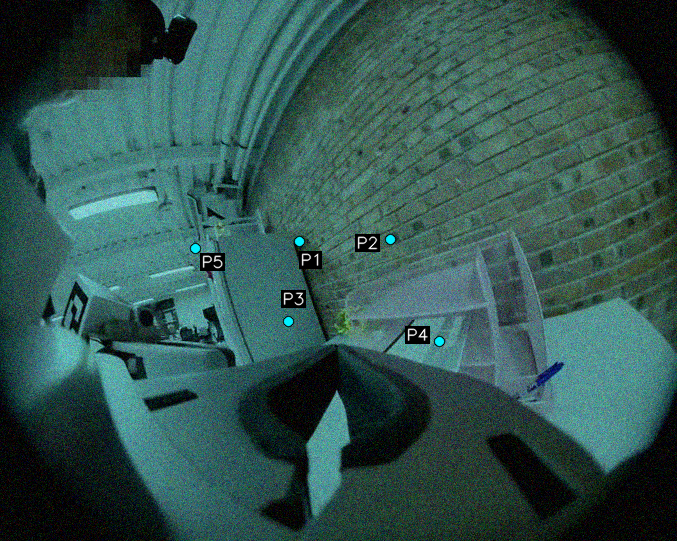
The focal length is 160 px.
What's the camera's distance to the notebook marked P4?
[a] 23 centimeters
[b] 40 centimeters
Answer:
a
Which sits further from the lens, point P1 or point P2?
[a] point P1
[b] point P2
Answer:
a
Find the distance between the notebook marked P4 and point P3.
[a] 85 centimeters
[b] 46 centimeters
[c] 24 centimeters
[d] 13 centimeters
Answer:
a
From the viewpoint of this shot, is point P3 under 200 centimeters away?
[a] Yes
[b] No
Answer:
a
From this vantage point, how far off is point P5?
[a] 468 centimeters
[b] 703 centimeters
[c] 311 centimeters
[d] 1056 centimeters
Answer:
c
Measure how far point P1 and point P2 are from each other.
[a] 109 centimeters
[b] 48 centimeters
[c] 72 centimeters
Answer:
c
